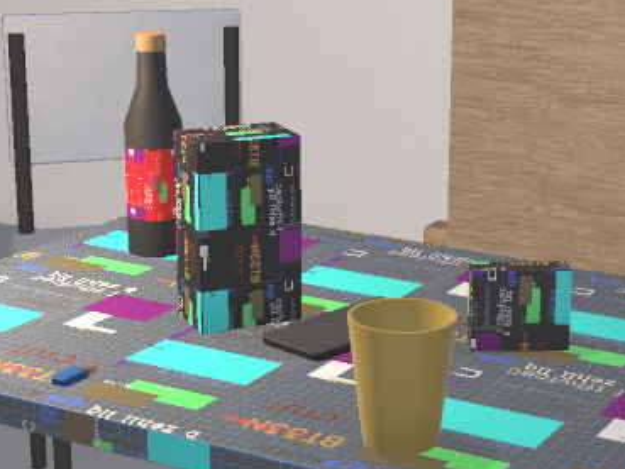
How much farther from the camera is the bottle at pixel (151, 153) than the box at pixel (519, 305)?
26 cm
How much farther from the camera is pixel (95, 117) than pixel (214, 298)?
142 cm
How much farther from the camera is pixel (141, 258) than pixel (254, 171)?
25 cm
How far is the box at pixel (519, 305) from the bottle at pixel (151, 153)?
46 cm
